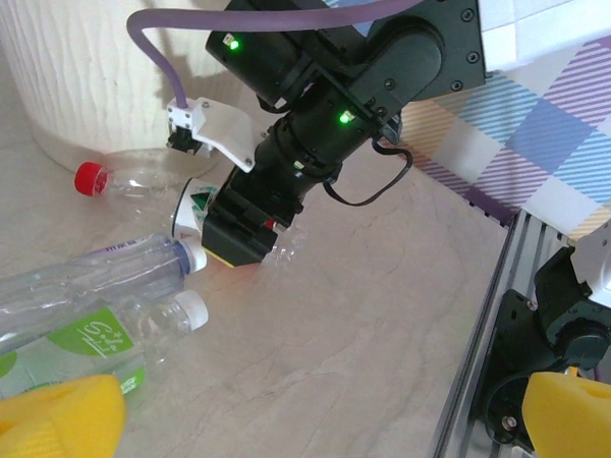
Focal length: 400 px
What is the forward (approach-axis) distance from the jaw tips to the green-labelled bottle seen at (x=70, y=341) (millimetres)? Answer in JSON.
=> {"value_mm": 141}
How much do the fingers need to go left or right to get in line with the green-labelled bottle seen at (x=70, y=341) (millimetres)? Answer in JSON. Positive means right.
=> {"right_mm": -166}
